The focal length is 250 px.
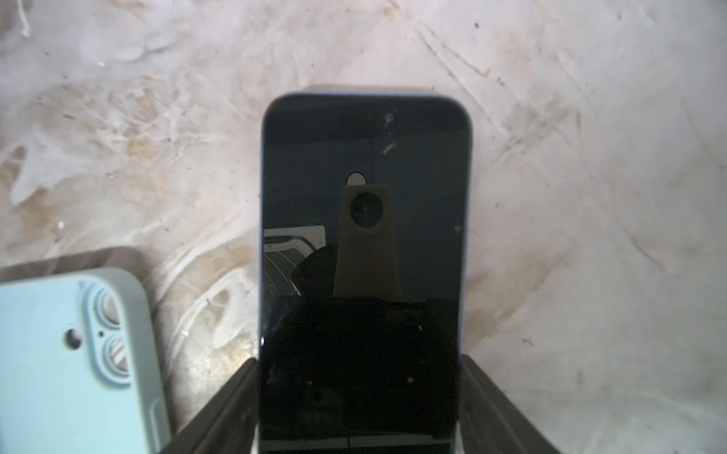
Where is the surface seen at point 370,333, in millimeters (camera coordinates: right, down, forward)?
(4, 35, 88)

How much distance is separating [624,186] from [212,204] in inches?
6.07

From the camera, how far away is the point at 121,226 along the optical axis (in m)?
0.098

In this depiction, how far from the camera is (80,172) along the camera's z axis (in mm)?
98

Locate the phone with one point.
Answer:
(366,235)

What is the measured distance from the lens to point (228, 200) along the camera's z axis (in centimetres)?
9.7

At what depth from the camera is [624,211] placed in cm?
9.4

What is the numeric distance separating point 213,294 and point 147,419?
4.5cm

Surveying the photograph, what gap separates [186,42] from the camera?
96 mm

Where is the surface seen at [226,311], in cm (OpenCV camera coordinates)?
(-5.1, 3.1, 9.8)

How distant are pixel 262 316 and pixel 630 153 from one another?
0.144 meters

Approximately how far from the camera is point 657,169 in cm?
9.4

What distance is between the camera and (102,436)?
0.331 feet

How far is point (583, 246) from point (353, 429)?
10.3 cm

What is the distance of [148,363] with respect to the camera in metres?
0.094
